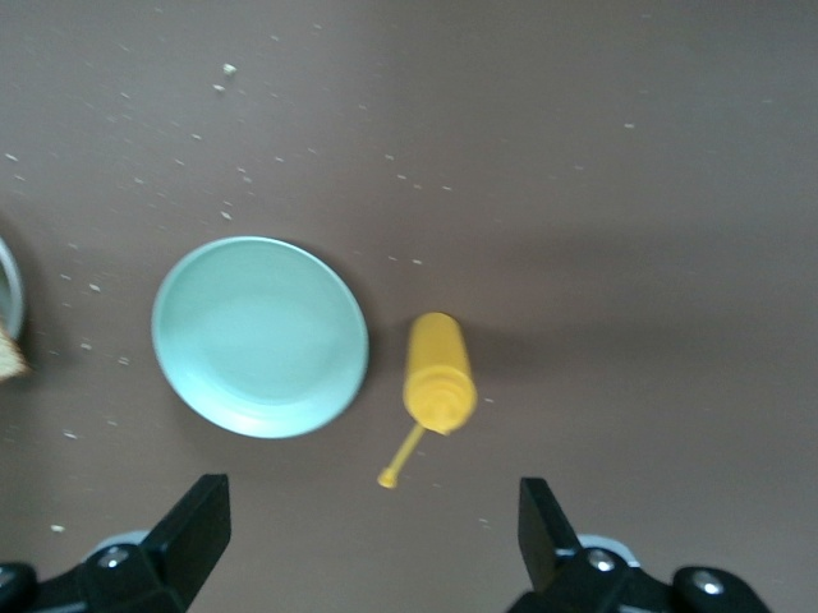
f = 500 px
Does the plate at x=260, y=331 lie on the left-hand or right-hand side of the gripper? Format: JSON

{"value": "left"}

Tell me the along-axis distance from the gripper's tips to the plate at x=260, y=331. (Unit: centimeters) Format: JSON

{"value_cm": 31.7}

